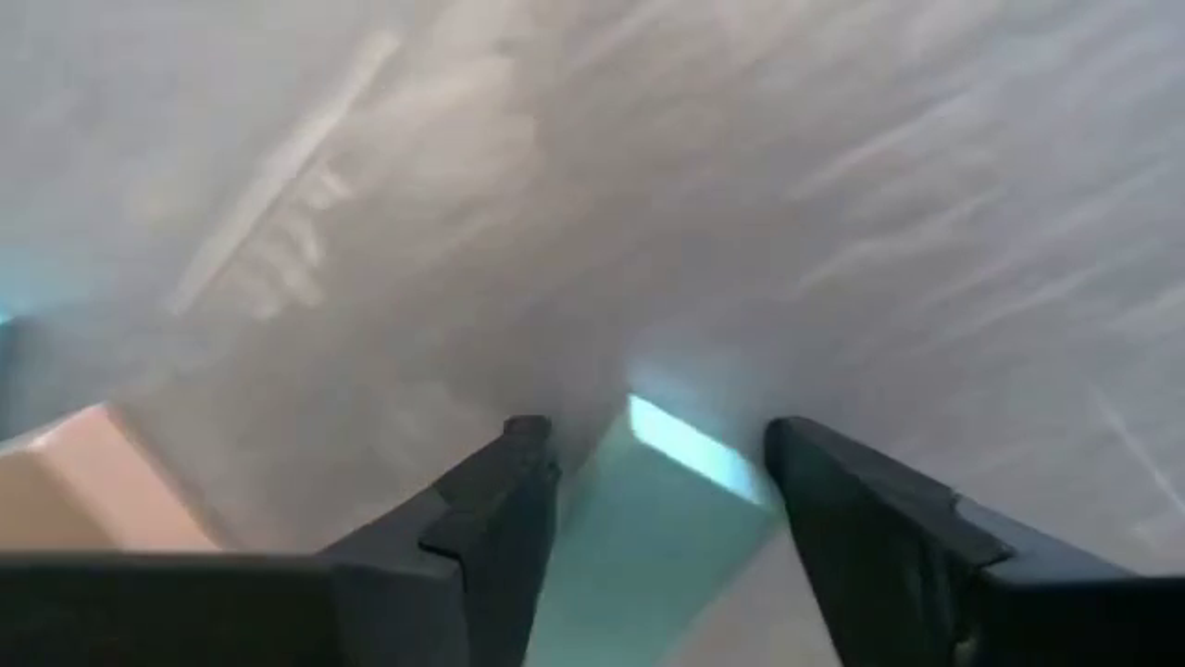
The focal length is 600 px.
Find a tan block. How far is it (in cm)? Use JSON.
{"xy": [87, 493], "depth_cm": 9.4}
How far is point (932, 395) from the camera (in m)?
0.100
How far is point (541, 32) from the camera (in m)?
0.080
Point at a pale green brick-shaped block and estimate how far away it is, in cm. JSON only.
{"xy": [673, 510], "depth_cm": 9.5}
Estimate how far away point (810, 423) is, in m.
0.098
